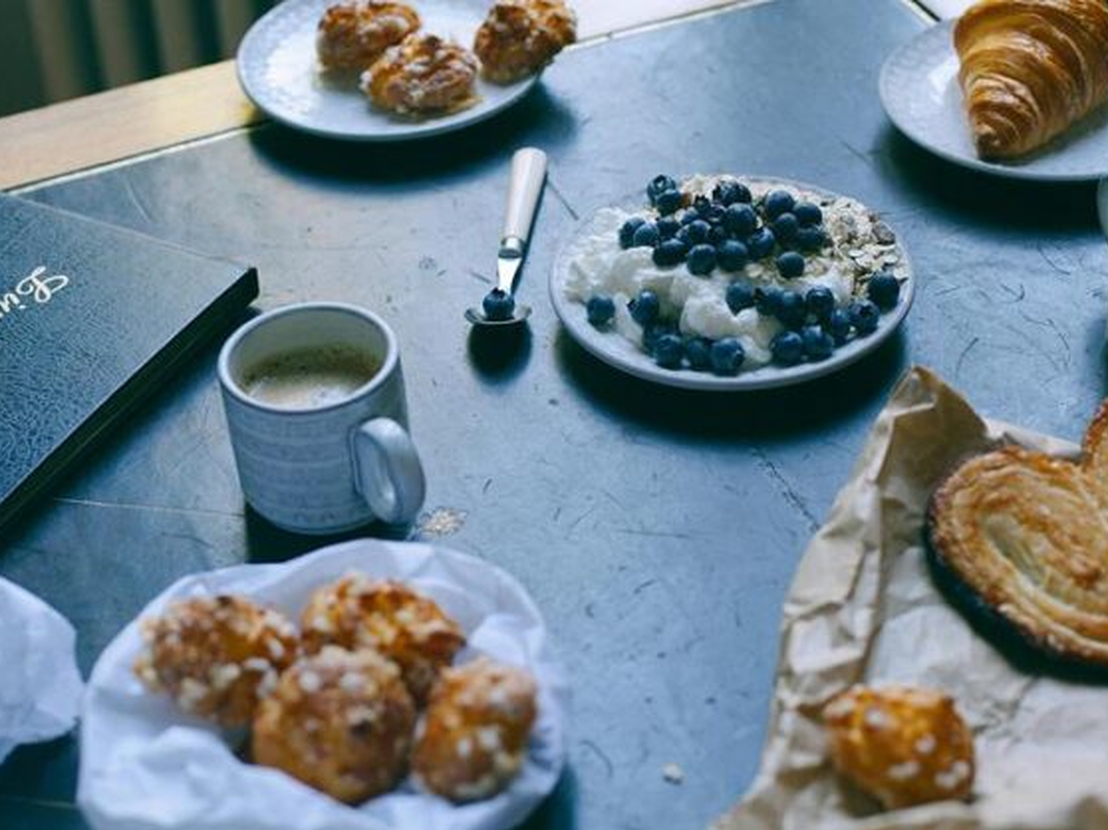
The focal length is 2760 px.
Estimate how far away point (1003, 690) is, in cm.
123.9
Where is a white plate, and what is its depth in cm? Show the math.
Pixel: (707, 380)
Edges: (556, 312), (898, 324)
Size in the image = sqrt((898 - 556)^2 + (324 - 312)^2) = 342 px
Actual size ≈ 17.9 cm
Depth = focal length * actual size / size in the image = 2760 * 17.9 / 342 = 144.5 cm
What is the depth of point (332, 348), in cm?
138.0
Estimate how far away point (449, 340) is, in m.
1.498
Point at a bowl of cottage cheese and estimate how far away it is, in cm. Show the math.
Pixel: (731, 282)
Edges: (553, 286), (910, 278)
Size in the image = sqrt((910 - 553)^2 + (286 - 278)^2) = 357 px
Actual size ≈ 18.9 cm
Depth = focal length * actual size / size in the image = 2760 * 18.9 / 357 = 146.1 cm
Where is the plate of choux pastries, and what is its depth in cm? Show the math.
Pixel: (318, 735)
Edges: (88, 815), (549, 656)
Size in the image = sqrt((549 - 88)^2 + (815 - 656)^2) = 488 px
Actual size ≈ 20.7 cm
Depth = focal length * actual size / size in the image = 2760 * 20.7 / 488 = 117.1 cm
